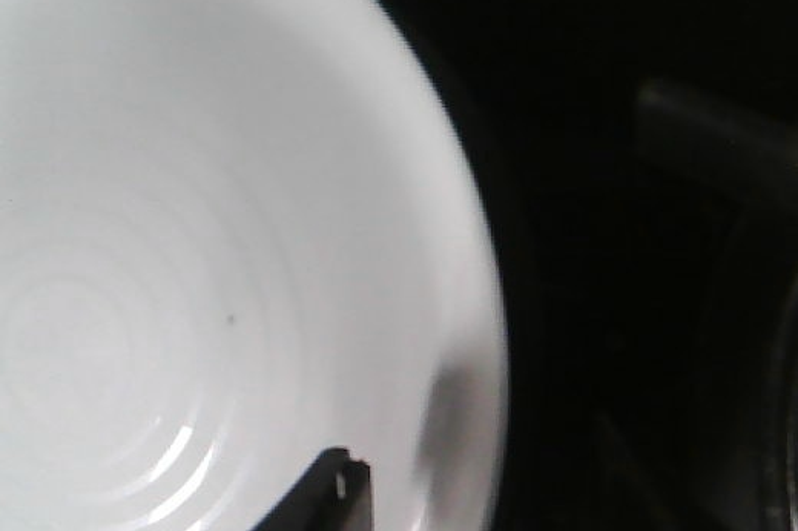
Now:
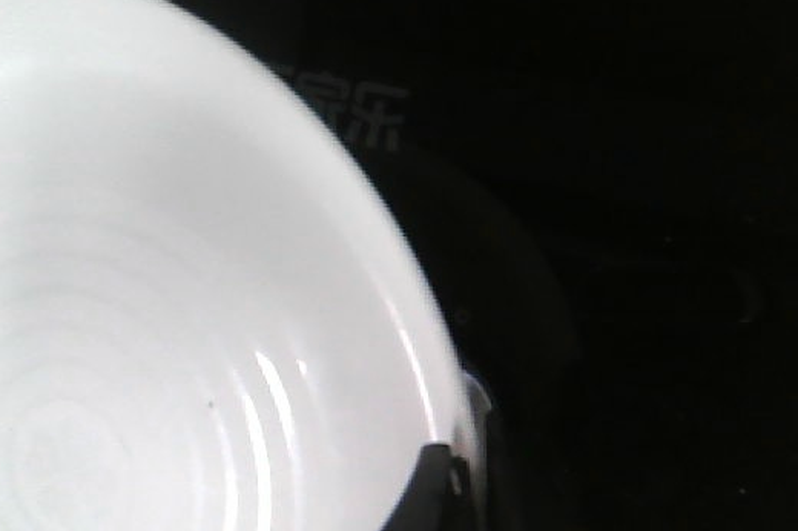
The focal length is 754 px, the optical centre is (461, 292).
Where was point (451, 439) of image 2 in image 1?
moved
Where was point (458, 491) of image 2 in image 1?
on the gripper
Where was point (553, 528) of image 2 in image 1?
on the gripper
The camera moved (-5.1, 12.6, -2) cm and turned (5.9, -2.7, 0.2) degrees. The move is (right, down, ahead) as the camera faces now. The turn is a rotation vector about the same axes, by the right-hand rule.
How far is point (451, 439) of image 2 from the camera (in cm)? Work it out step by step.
In image 1: it moved, so can't triangulate
Estimated depth ≈ 11.3 cm
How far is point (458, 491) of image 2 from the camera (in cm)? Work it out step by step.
In image 1: it moves with the camera, so can't triangulate
Estimated depth ≈ 9.5 cm
